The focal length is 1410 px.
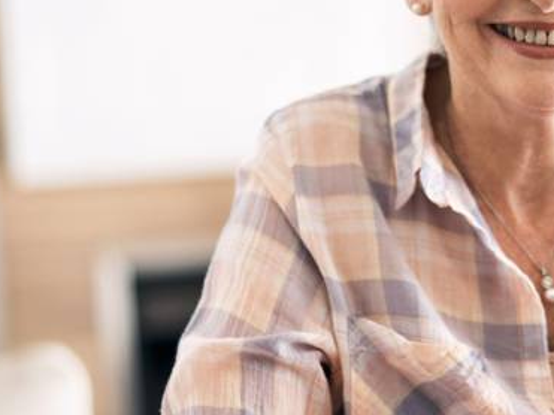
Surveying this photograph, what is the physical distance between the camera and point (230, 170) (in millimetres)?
4374

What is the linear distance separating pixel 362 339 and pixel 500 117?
0.24 metres

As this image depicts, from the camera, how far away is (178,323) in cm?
428

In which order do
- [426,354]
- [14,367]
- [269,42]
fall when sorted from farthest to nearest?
[269,42] → [14,367] → [426,354]

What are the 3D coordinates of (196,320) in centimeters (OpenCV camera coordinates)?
(-6, 9, 112)

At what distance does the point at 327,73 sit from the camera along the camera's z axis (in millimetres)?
4353

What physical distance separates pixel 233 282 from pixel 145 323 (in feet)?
10.5

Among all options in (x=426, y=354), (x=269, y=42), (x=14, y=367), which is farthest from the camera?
(x=269, y=42)

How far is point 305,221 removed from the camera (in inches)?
44.7

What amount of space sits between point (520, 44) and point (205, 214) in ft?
10.7

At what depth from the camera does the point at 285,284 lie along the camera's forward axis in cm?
111

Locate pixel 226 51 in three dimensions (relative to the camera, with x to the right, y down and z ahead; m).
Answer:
(-0.15, -0.48, 4.34)

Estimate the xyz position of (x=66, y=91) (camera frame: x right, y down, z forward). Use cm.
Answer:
(-64, -35, 433)

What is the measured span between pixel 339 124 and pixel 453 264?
0.16 m

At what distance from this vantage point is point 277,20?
4341 millimetres

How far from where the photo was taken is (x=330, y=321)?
1132 mm

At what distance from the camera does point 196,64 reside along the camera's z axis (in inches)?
171

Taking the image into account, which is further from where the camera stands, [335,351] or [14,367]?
[14,367]

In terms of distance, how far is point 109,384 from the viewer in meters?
4.28

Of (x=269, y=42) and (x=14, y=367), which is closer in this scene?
(x=14, y=367)

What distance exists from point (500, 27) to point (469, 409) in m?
0.32

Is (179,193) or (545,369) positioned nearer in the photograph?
(545,369)

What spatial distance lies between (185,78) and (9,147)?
0.57m
